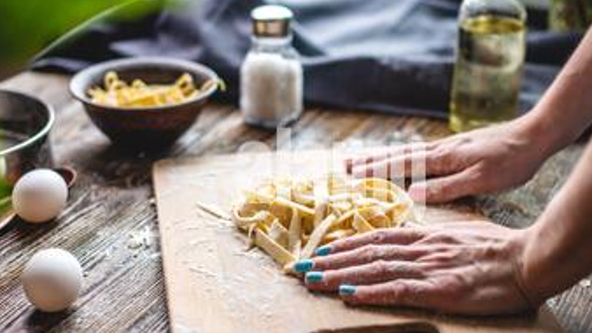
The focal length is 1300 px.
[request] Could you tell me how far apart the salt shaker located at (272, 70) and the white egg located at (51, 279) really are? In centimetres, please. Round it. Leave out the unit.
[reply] 39
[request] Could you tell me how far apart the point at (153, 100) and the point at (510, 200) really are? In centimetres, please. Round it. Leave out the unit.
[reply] 34
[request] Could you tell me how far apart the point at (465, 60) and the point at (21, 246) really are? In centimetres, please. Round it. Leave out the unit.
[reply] 47
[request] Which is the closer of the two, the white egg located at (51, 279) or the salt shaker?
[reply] white egg
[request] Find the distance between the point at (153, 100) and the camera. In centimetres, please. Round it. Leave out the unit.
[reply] 119
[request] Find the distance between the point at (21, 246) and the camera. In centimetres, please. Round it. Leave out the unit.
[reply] 103
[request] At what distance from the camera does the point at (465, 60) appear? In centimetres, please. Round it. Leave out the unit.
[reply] 125
